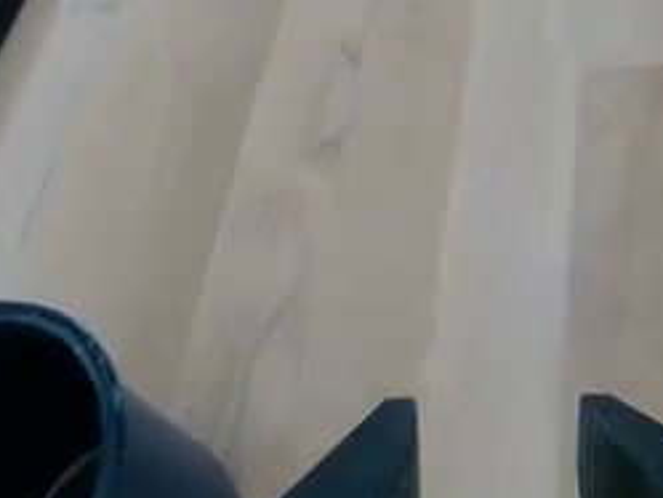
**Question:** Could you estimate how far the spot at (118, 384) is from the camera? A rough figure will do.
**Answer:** 22 centimeters

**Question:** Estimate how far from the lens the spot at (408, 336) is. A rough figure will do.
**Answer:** 30 centimeters

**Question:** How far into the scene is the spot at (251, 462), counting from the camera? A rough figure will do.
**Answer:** 30 centimeters

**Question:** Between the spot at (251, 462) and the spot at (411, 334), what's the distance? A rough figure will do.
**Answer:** 7 centimeters

